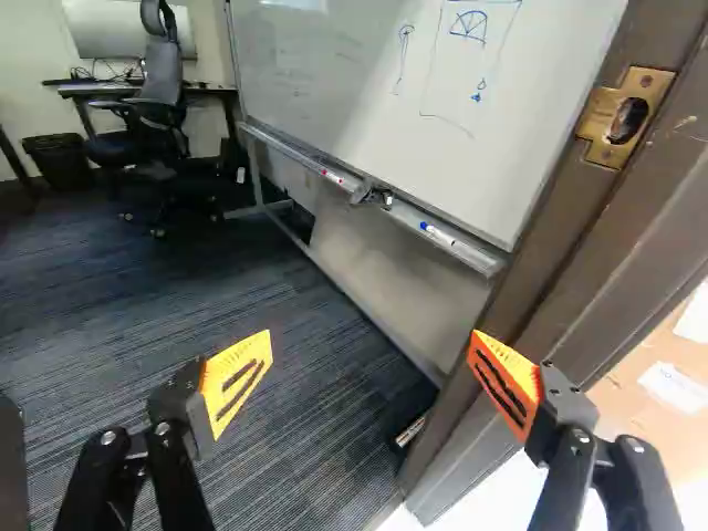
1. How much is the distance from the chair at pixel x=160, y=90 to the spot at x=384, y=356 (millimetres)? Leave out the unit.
2106
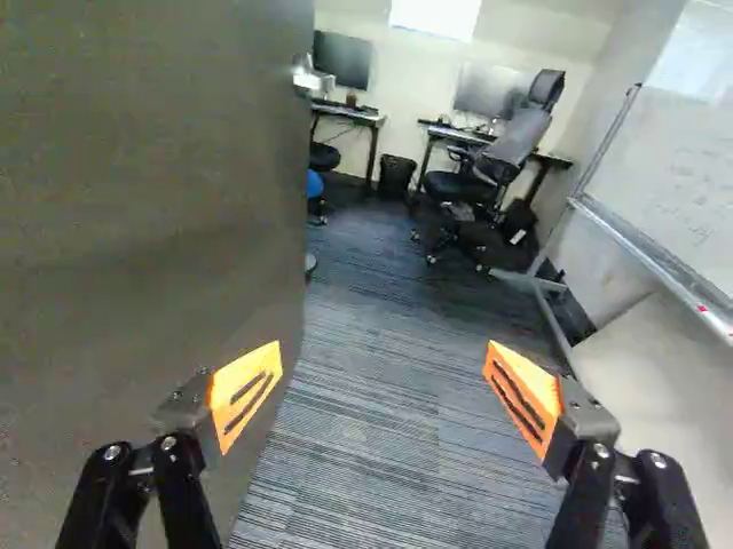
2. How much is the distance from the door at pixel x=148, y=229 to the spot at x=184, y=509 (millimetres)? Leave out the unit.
285
